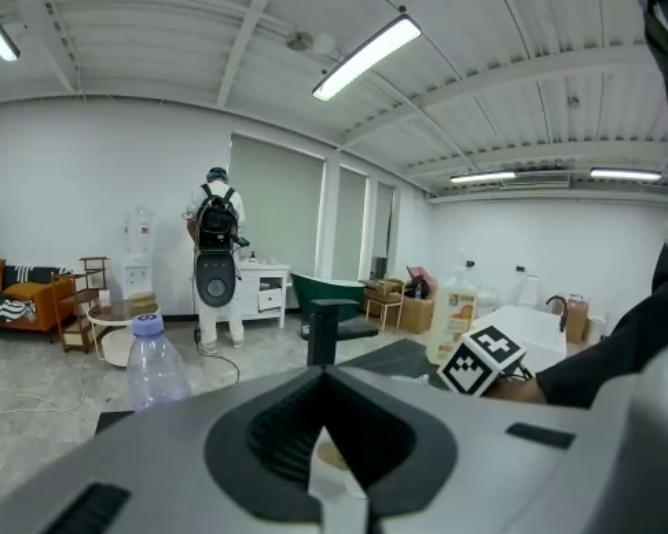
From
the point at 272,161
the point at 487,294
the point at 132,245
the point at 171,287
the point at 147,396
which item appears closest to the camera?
the point at 147,396

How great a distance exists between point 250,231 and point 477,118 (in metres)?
3.332

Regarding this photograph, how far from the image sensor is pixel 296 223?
120.38 inches

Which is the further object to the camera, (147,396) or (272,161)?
(272,161)

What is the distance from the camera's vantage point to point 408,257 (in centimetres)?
462.8

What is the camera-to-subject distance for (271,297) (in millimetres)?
2352

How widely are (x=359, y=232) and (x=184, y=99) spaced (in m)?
3.370

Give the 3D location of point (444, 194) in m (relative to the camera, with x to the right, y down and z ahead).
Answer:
(2.828, -1.847, 4.807)

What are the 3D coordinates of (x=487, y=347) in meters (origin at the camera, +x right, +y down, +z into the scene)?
(0.184, 0.096, 0.209)

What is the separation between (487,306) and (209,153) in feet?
18.447

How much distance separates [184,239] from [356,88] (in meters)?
2.674

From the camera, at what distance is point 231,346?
1811 millimetres

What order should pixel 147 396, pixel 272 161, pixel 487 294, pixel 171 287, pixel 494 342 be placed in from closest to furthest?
pixel 147 396 → pixel 494 342 → pixel 171 287 → pixel 272 161 → pixel 487 294

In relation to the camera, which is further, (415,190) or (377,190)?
(415,190)

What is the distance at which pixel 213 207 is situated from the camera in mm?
1445

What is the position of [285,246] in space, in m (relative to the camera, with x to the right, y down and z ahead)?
(-0.718, -0.306, 2.975)

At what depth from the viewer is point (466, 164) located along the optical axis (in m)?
3.032

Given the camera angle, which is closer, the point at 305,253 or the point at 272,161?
the point at 272,161

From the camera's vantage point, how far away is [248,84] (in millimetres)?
1789

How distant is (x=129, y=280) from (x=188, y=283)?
0.739m

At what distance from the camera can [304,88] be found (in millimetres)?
1935

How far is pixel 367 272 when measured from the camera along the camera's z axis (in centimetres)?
401.1

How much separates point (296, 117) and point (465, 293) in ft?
10.137
